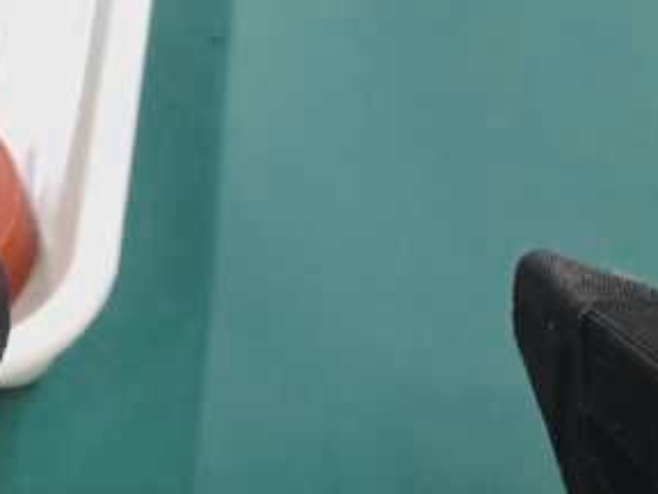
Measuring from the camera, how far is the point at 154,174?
0.385 m

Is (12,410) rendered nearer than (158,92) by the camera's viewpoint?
Yes

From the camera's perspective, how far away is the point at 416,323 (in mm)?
348

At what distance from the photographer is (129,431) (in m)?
0.336

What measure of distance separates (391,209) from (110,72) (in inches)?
3.10

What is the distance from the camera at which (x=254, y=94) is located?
15.76 inches

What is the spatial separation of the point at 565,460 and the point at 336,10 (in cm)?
28.5

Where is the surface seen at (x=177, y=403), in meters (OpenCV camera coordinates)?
(-0.036, 0.037, 0.340)

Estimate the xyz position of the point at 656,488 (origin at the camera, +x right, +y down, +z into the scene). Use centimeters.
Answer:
(3.0, 2.2, 13.5)

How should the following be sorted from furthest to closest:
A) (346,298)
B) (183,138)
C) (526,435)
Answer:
(183,138), (346,298), (526,435)

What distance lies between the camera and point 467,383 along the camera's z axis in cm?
33.6

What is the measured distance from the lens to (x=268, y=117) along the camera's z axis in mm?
395

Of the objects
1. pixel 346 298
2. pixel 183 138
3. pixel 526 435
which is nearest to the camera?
pixel 526 435

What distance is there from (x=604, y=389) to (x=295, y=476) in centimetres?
19.9

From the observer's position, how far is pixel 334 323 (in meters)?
0.350

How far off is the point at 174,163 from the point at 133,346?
59 millimetres

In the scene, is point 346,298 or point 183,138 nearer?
point 346,298

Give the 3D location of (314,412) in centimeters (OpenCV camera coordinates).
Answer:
(-0.3, 3.8, 33.5)

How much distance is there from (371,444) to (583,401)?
19.0 centimetres

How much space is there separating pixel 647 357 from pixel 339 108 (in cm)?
27.8

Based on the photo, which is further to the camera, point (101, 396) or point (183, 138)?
point (183, 138)

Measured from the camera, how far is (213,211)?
0.375 meters

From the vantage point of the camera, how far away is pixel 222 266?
364mm
